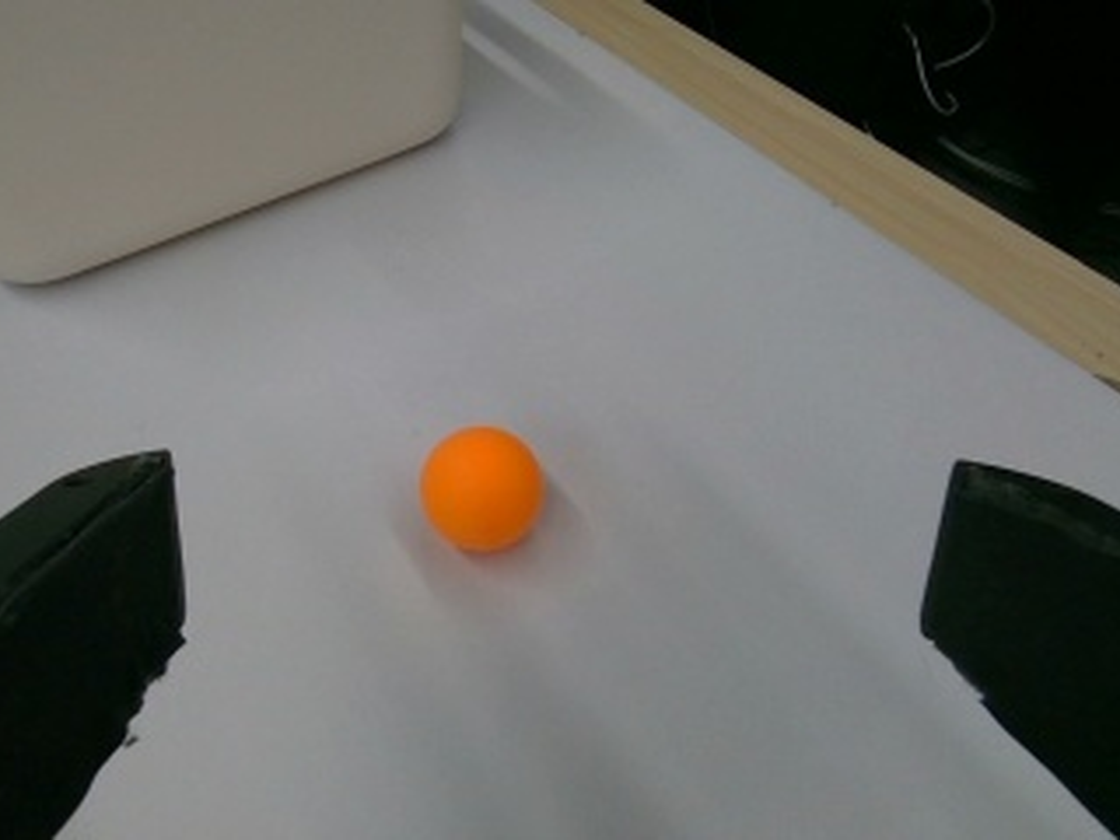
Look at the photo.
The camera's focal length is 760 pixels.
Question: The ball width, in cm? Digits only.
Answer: 3.9

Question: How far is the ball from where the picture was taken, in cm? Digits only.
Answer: 23.0

